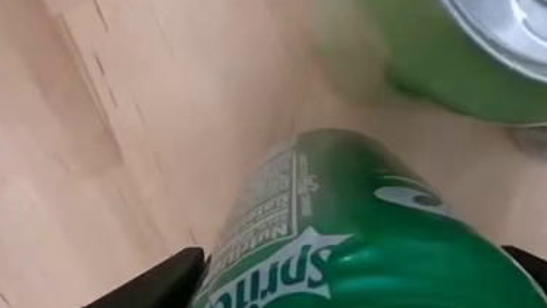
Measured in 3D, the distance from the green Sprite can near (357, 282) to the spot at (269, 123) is 176 mm.
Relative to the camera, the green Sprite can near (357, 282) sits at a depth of 60 mm.
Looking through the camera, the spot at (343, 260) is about 63 mm away.
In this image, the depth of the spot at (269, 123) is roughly 232 mm.
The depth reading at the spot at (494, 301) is 60 mm.
